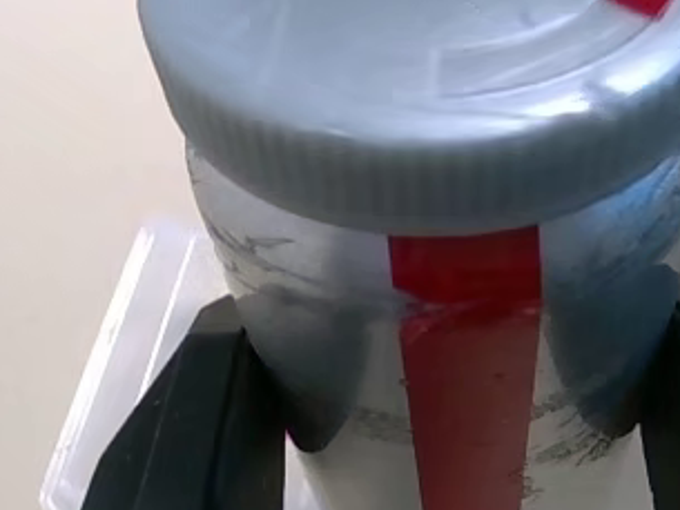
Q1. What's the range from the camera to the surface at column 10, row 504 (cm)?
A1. Approx. 24.4 centimeters.

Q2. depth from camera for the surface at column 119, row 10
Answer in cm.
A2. Approx. 40.1 centimeters.

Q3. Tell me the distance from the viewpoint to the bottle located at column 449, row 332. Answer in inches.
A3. Approx. 3.0 inches.

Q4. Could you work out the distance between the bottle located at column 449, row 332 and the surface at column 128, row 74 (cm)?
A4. Approx. 31.8 centimeters.

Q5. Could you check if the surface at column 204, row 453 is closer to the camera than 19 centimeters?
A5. Yes.

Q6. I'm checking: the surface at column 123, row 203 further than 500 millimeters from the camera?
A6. No.

